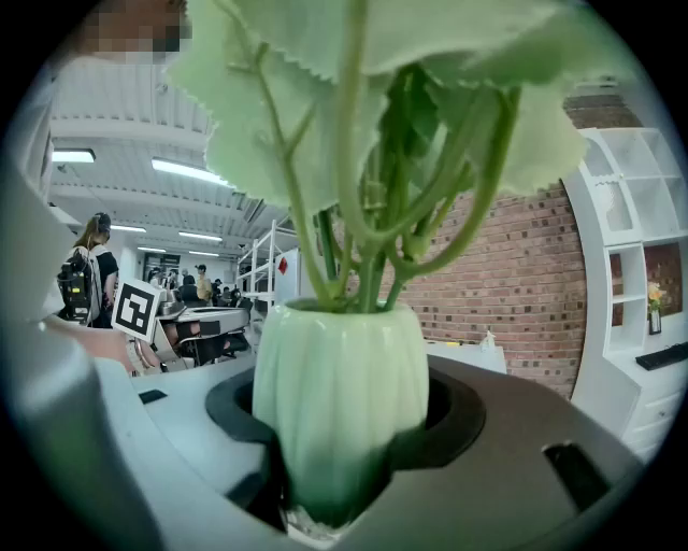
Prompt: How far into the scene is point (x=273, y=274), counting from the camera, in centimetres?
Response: The camera is 183.5 cm from point (x=273, y=274).

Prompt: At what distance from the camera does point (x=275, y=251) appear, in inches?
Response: Looks like 77.4 in.

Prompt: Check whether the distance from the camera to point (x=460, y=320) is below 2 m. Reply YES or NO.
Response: YES

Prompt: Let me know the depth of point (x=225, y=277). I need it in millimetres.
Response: The depth is 3562 mm.

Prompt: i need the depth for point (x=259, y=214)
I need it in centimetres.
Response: Point (x=259, y=214) sits about 285.1 cm away.

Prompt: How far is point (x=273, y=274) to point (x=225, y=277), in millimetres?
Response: Estimated: 2763 mm.

